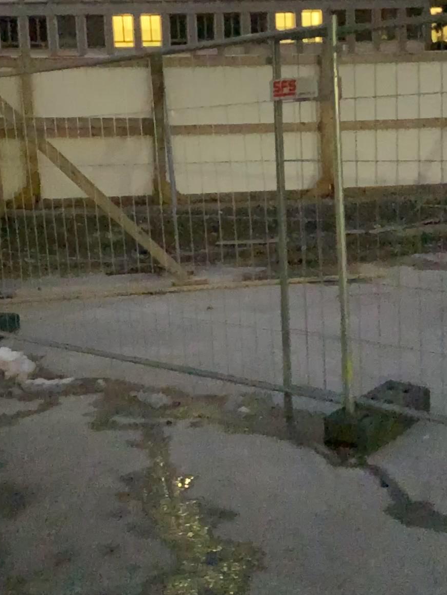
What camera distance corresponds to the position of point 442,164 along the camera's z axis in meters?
3.53

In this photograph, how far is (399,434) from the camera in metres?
4.06

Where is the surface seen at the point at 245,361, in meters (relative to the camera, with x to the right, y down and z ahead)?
(0.12, 0.34, 4.46)

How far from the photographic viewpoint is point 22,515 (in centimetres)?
338

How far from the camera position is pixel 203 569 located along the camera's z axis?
293 centimetres

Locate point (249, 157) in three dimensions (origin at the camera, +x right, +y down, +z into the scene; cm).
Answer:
(13, -72, 413)

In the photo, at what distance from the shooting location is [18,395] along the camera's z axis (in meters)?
4.93

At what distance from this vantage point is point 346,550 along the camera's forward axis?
302 centimetres

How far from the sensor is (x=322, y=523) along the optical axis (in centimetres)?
323

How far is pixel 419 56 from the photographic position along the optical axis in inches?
137

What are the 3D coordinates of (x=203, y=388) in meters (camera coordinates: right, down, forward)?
(-0.11, 0.52, 4.74)

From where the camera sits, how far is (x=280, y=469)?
12.3 ft
